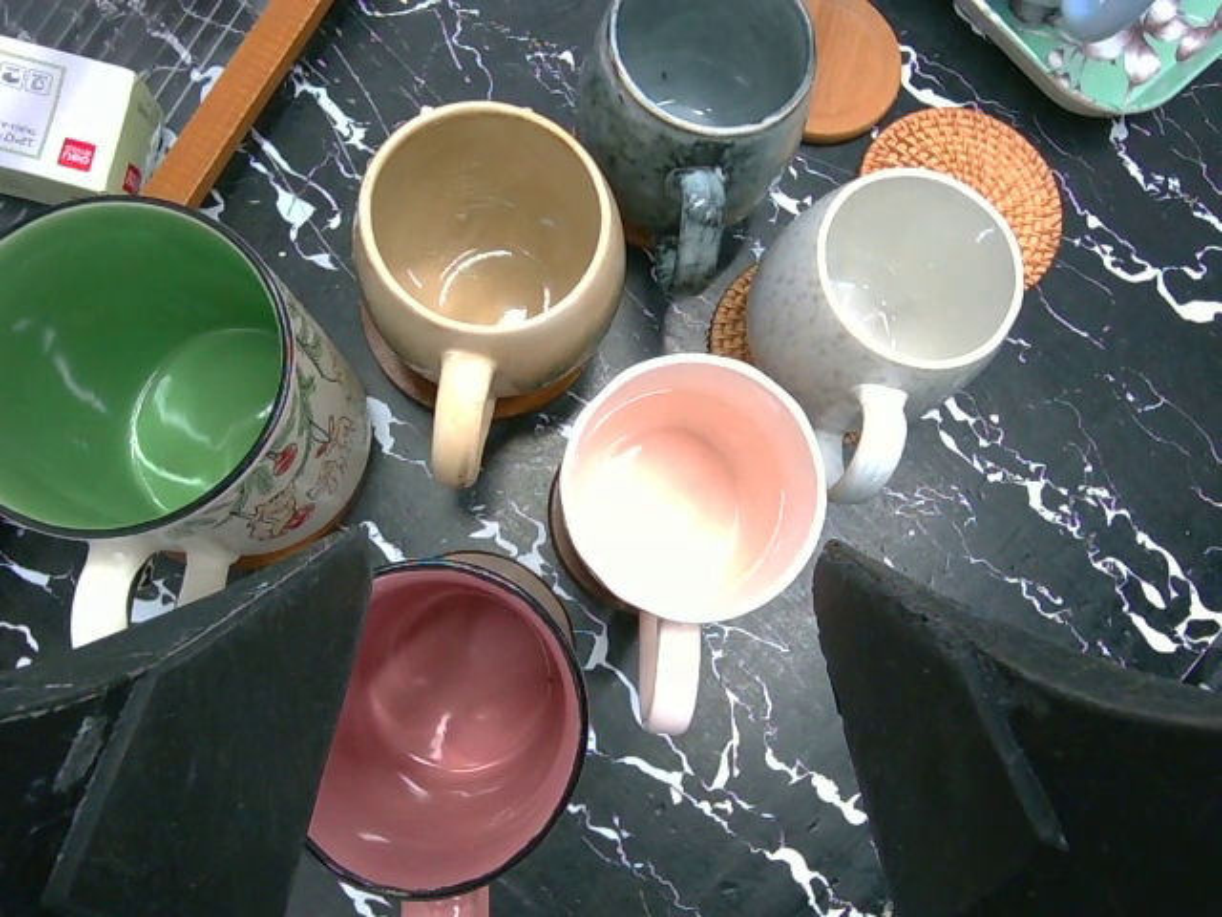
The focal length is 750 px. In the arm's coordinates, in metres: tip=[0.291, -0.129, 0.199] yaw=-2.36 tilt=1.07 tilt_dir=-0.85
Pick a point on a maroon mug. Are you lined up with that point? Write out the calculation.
Maroon mug: at (455, 755)
Spot straight below the gripper: (551, 589)
Error right in the picture ≈ -0.039 m
Error up in the picture ≈ -0.069 m
Picture right, in the arm's axes = (cos(yaw), sin(yaw)) = (cos(-2.36), sin(-2.36)) = (-0.710, -0.704)
Picture up, in the arm's axes = (-sin(yaw), cos(yaw)) = (0.704, -0.710)
Move = error right × picture right + error up × picture up = -0.039 × (-0.710, -0.704) + (-0.069) × (0.704, -0.710) = (-0.021, 0.076) m
Target = tip + move = (0.291, -0.129) + (-0.021, 0.076) = (0.270, -0.053) m
Distance to move = √((-0.021)² + 0.076²) = 0.079 m
Lined up (within 0.02 m)? 0.079 ≥ 0.02, so no
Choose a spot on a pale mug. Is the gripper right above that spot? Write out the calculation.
Pale mug: at (884, 297)
Spot straight below the gripper: (551, 589)
Error right in the picture ≈ 0.143 m
Error up in the picture ≈ 0.126 m
Picture right, in the arm's axes = (cos(yaw), sin(yaw)) = (cos(-2.36), sin(-2.36)) = (-0.710, -0.704)
Picture up, in the arm's axes = (-sin(yaw), cos(yaw)) = (0.704, -0.710)
Move = error right × picture right + error up × picture up = 0.143 × (-0.710, -0.704) + 0.126 × (0.704, -0.710) = (-0.013, -0.190) m
Target = tip + move = (0.291, -0.129) + (-0.013, -0.190) = (0.278, -0.319) m
Distance to move = √((-0.013)² + (-0.190)²) = 0.190 m
Lined up (within 0.02 m)? 0.190 ≥ 0.02, so no
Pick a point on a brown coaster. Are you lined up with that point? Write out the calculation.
Brown coaster: at (965, 144)
Spot straight below the gripper: (551, 589)
Error right in the picture ≈ 0.206 m
Error up in the picture ≈ 0.222 m
Picture right, in the arm's axes = (cos(yaw), sin(yaw)) = (cos(-2.36), sin(-2.36)) = (-0.710, -0.704)
Picture up, in the arm's axes = (-sin(yaw), cos(yaw)) = (0.704, -0.710)
Move = error right × picture right + error up × picture up = 0.206 × (-0.710, -0.704) + 0.222 × (0.704, -0.710) = (0.010, -0.303) m
Target = tip + move = (0.291, -0.129) + (0.010, -0.303) = (0.301, -0.432) m
Distance to move = √(0.010² + (-0.303)²) = 0.303 m
Lined up (within 0.02 m)? 0.303 ≥ 0.02, so no
